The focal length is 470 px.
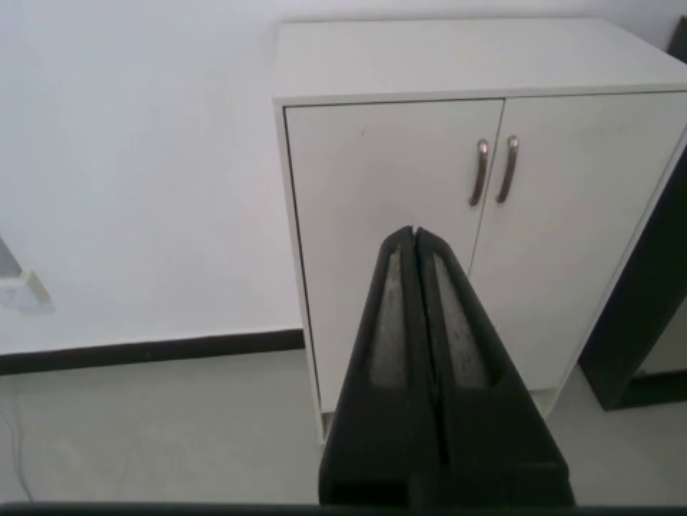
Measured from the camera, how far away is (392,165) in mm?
529

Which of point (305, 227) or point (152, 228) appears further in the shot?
point (152, 228)

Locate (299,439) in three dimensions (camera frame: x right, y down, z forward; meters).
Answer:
(-0.091, 0.386, 1.004)

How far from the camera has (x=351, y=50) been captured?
57.7 cm

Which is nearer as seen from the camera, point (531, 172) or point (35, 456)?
point (531, 172)

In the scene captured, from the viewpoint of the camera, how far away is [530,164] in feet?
1.815

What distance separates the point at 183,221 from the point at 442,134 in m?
0.568

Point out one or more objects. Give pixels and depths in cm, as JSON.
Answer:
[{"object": "white cabinet", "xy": [378, 172], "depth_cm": 53.4}]

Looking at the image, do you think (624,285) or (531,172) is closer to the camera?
(531,172)

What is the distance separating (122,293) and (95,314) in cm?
9.5

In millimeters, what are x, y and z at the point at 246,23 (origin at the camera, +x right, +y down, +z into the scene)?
(-137, -336, 687)

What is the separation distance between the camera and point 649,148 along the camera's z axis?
55.7 cm

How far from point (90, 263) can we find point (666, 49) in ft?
3.651

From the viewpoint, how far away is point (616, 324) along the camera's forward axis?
943mm

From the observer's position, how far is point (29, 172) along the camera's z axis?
81.6 centimetres

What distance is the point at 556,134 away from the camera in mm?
530

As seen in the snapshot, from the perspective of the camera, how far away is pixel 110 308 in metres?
1.039

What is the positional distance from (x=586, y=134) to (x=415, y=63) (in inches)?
8.54
